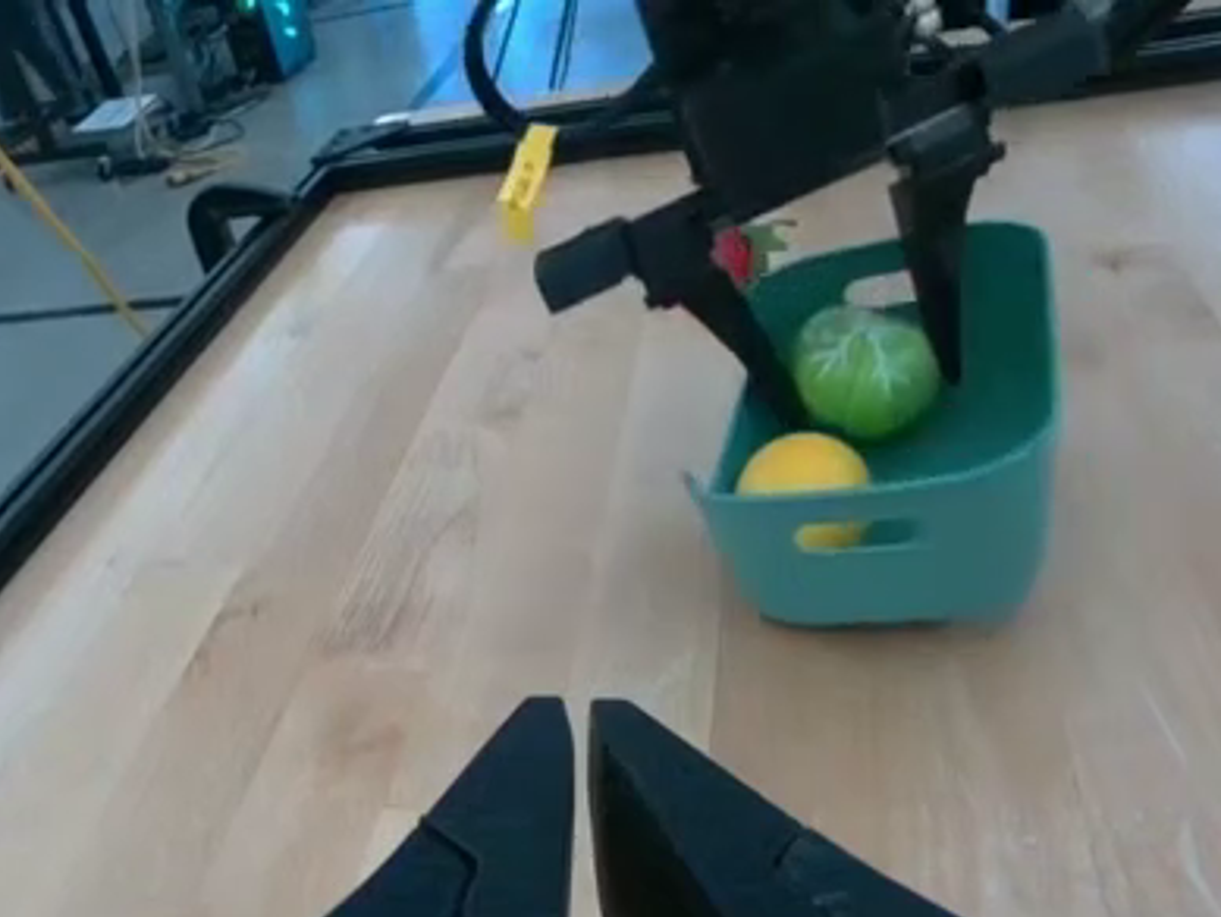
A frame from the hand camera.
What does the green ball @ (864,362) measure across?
0.047 m
